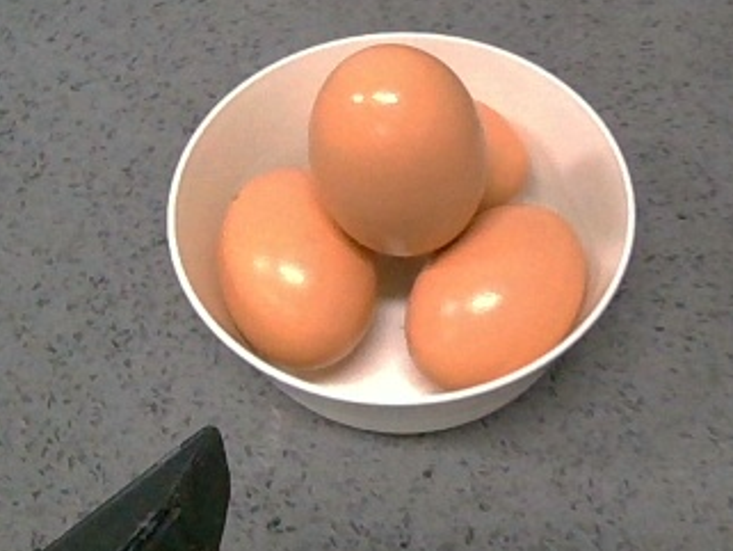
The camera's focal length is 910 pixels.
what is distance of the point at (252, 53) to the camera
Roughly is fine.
33 cm

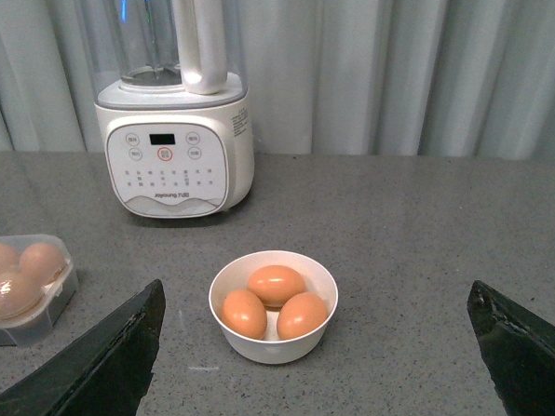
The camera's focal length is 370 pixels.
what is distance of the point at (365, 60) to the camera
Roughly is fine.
66 cm

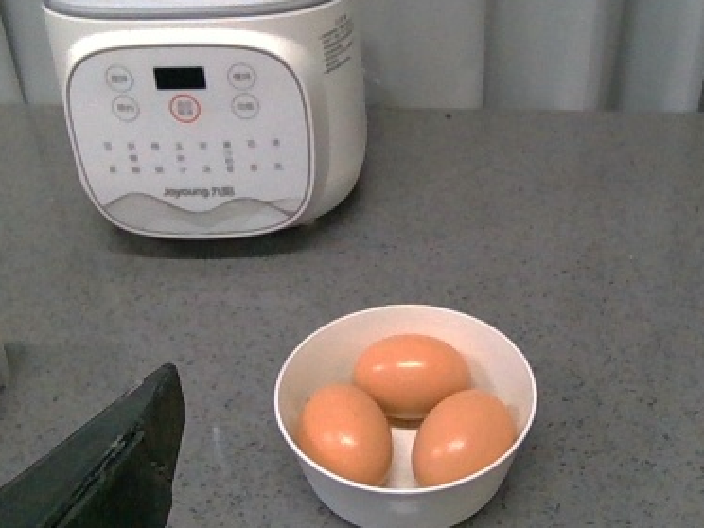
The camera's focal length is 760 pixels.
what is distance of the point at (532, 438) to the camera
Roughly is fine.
38 cm

